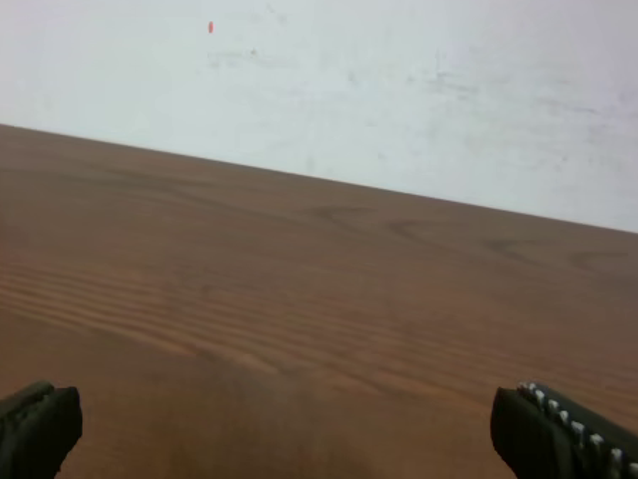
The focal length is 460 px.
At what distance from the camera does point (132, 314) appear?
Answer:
The depth is 347 mm.
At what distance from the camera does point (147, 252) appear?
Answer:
The depth is 421 mm.
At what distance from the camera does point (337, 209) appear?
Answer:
The depth is 554 mm.
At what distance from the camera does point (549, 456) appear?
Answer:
The depth is 78 mm.
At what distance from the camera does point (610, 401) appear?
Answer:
The depth is 349 mm.
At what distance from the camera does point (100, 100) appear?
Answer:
The depth is 603 mm.
